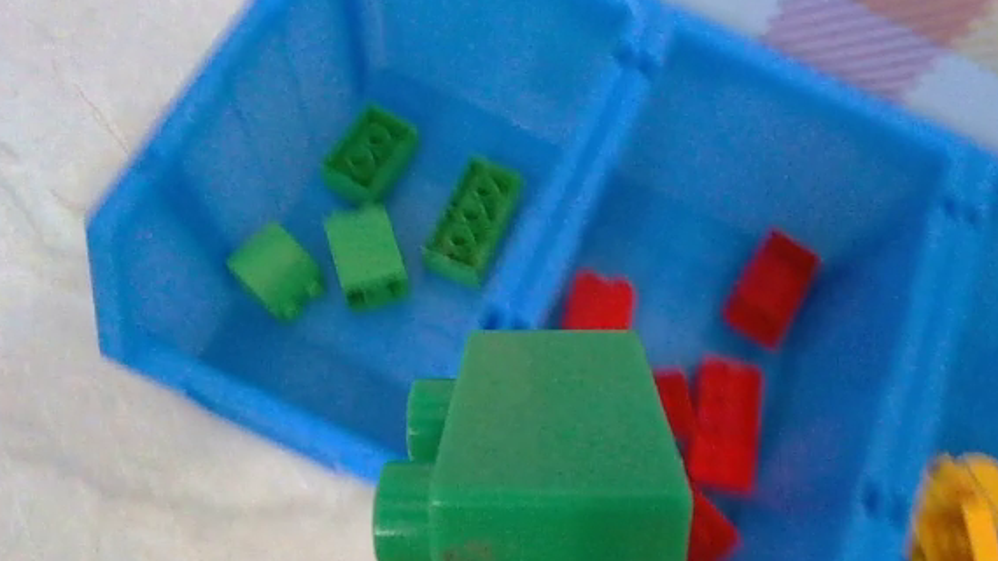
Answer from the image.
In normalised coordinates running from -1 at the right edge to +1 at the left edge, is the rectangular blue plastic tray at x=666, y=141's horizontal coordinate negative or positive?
negative
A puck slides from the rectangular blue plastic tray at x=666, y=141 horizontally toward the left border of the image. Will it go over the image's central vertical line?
yes
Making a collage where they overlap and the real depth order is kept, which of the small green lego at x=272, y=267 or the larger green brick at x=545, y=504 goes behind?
the small green lego
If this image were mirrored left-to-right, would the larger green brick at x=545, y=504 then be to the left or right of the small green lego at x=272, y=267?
left
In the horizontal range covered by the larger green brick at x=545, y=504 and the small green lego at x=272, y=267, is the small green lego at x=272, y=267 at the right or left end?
left
